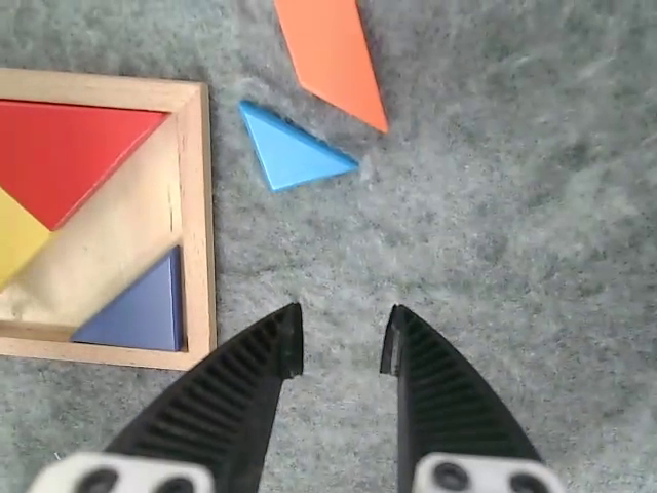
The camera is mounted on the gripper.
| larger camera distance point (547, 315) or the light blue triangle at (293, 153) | point (547, 315) |
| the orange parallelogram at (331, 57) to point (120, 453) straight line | 12.9 cm |
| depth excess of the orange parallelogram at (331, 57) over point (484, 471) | 8.1 cm |
